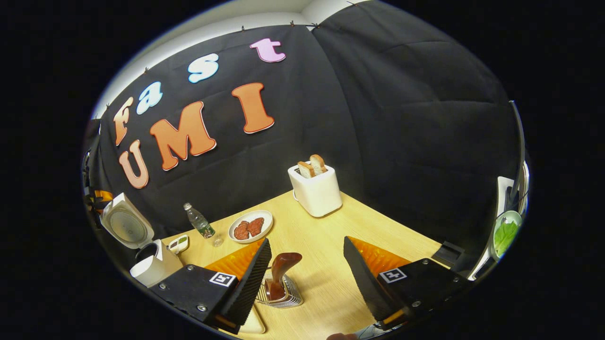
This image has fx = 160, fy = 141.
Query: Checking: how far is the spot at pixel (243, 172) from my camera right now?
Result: 28.9 in.
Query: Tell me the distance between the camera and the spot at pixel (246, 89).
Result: 24.8 in.
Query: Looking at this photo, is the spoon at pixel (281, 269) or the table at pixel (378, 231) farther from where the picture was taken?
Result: The table.
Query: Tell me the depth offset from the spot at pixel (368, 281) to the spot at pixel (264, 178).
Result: 28.2 in.
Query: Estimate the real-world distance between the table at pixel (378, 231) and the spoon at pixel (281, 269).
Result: 11.3 in.
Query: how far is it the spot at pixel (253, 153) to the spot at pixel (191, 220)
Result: 18.6 in.
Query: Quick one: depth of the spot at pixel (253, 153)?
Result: 28.8 in.
